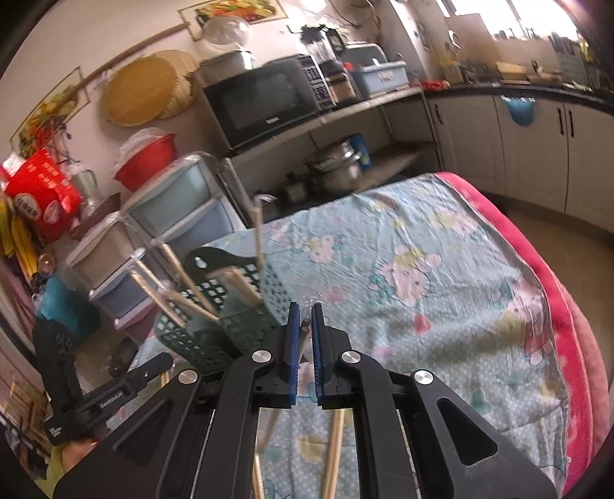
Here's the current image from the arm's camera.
The camera sees the microwave @ x=265, y=104 at a depth of 71 cm.
From the viewpoint of this photo, the spot at pixel x=157, y=129 is 69 cm away.
Comparing how far the spot at pixel x=338, y=436 and the basket @ x=215, y=330 are from the camera, the nearer is the spot at pixel x=338, y=436.
The distance between the lens and the cloth @ x=441, y=276 is 28 cm.
In camera coordinates, the spot at pixel x=398, y=171 has a depth of 105 cm.
Measured from the camera, the spot at pixel x=504, y=273 is 22 cm away.
The estimated depth of the spot at pixel x=366, y=210 from the camera is 51 cm.
